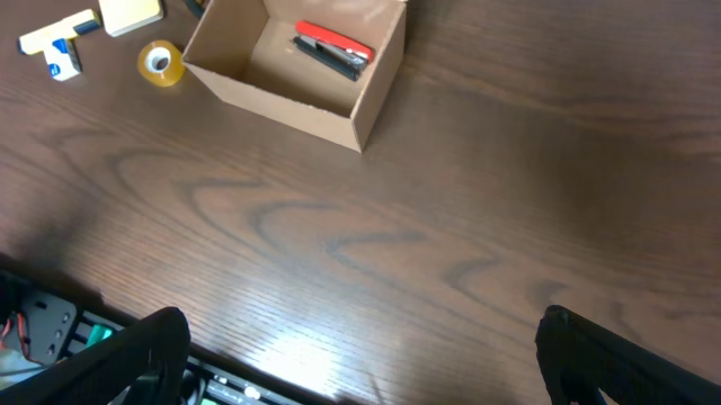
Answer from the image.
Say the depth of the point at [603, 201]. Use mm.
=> I'd say 399 mm.
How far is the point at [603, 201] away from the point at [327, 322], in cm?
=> About 33.3 cm.
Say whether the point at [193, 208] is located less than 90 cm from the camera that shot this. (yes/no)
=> yes
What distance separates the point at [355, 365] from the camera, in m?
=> I'd say 0.396 m.
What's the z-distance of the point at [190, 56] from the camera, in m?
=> Estimated at 0.369 m.
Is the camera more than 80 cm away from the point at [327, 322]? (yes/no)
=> no
